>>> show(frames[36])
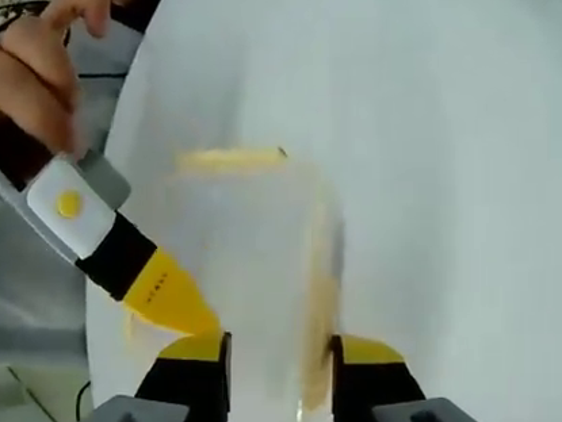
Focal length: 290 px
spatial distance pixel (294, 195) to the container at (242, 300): 8.7 cm.
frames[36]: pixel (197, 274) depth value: 21.8 cm.
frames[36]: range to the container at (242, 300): 20.4 cm.
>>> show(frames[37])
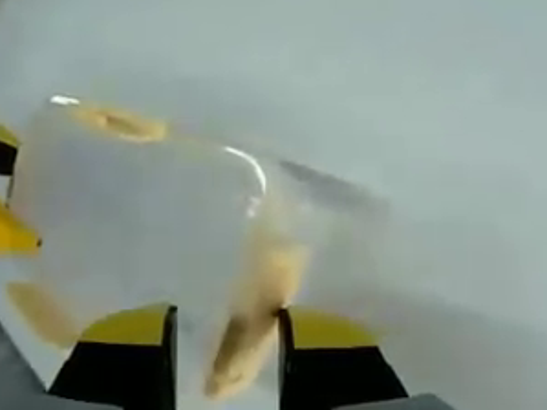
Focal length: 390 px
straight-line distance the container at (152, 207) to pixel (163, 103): 7.1 cm.
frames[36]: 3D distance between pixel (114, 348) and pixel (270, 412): 17.1 cm.
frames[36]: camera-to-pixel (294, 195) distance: 20.7 cm.
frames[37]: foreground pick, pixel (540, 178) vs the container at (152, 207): Pixel (540, 178).
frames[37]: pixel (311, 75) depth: 19.9 cm.
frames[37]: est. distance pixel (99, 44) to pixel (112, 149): 10.7 cm.
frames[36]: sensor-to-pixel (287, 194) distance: 20.9 cm.
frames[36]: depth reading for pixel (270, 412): 18.1 cm.
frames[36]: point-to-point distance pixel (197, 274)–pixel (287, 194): 9.6 cm.
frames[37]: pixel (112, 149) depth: 26.9 cm.
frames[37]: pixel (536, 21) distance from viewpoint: 14.3 cm.
